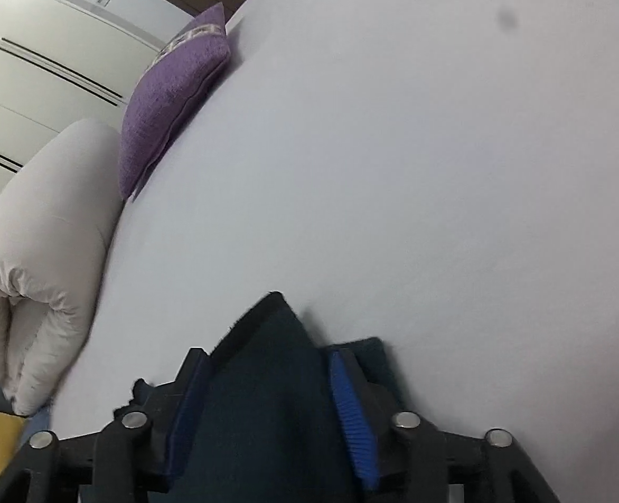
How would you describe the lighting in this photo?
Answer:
Dim, soft indoor light
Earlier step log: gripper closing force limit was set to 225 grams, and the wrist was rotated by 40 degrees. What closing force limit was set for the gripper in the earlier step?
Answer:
The gripper's closing force limit was set to 225 grams.
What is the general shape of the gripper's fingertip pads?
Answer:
Long and roughly rectangular
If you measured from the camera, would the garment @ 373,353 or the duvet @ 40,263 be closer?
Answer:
garment
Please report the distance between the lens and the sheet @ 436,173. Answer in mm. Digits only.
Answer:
151
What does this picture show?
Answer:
A black gripper with blue pads is over a dark piece of fabric on a white surface, with a purple cushion and a bulky folded white duvet further away.
